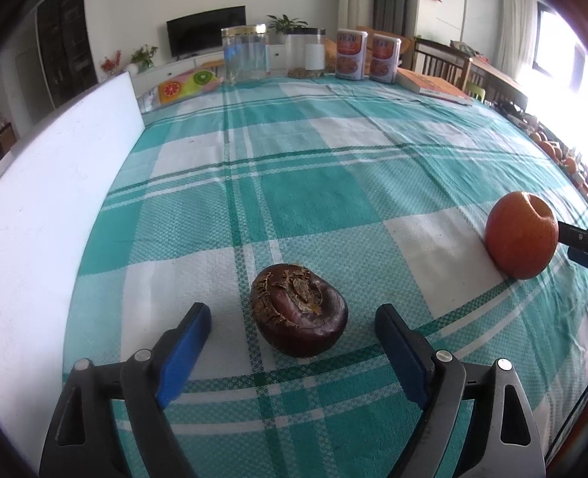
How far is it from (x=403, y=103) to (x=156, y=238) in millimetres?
424

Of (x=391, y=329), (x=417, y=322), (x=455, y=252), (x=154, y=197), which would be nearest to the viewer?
(x=391, y=329)

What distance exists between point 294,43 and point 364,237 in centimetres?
44.7

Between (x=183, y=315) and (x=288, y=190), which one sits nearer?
(x=183, y=315)

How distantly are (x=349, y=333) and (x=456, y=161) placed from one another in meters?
0.242

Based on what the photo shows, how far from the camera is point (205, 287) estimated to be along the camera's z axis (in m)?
0.126

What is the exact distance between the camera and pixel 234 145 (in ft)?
0.731

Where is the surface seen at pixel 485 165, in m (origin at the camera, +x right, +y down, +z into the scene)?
(0.253, -0.098, 0.227)

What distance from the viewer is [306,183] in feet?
0.599

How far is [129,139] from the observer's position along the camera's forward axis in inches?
9.01

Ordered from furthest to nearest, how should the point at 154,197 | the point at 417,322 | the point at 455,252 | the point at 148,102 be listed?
the point at 148,102 → the point at 154,197 → the point at 455,252 → the point at 417,322

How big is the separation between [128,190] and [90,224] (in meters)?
0.051

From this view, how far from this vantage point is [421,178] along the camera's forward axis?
0.192 metres

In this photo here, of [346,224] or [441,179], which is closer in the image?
[346,224]

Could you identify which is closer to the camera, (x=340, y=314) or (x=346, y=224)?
(x=340, y=314)

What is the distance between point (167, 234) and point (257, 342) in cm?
9.9

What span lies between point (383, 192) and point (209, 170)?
149 mm

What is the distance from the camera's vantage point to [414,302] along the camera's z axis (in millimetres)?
120

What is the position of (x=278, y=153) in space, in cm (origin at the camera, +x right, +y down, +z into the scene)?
(-1.4, -8.0, 21.1)

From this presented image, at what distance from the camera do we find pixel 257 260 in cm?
13.8

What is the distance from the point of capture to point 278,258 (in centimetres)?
13.9

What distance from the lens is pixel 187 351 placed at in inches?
3.18

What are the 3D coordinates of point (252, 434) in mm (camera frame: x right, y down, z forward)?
(-19, 88, 78)
